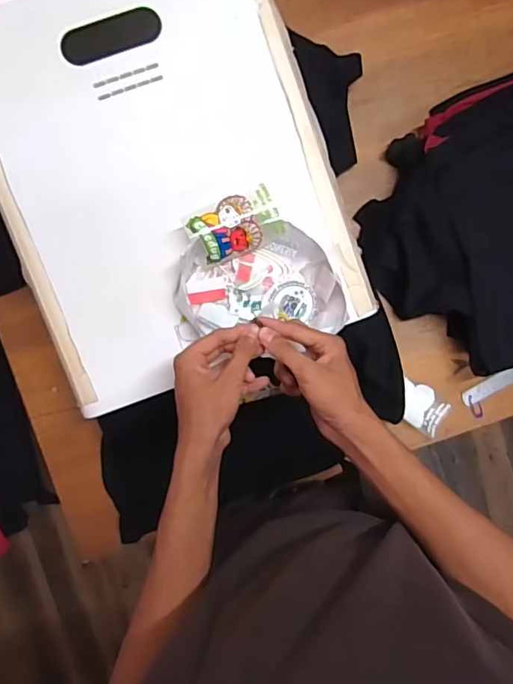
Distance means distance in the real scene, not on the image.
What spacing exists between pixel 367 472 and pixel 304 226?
1.037 feet

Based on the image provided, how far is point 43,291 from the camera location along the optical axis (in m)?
0.623

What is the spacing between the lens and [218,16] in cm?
62.3

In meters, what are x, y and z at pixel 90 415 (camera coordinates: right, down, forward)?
(-0.211, 0.094, 0.625)

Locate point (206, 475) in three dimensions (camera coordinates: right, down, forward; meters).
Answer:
(-0.047, 0.127, 0.459)

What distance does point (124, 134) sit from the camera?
61.8 centimetres

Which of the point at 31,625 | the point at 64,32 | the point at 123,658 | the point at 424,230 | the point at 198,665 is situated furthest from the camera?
the point at 31,625

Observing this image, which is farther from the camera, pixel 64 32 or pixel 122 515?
pixel 122 515

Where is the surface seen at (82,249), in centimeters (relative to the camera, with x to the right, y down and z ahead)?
(-21.4, -11.3, 61.9)

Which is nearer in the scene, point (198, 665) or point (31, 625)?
point (198, 665)

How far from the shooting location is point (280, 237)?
60.1cm

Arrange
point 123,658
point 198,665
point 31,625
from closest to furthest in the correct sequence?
point 198,665 → point 123,658 → point 31,625

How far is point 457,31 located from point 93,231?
66.3cm

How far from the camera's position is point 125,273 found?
2.049 feet

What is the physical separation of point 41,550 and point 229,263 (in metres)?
1.330

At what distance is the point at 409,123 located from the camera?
806 mm

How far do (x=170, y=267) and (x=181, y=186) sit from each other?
99 mm

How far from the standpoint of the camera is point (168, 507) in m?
0.444

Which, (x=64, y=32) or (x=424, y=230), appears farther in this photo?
(x=424, y=230)

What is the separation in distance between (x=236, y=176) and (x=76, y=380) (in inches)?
12.72

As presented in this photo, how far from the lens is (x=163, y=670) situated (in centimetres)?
32.1

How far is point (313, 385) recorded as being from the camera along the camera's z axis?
1.534ft

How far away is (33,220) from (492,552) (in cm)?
61.5
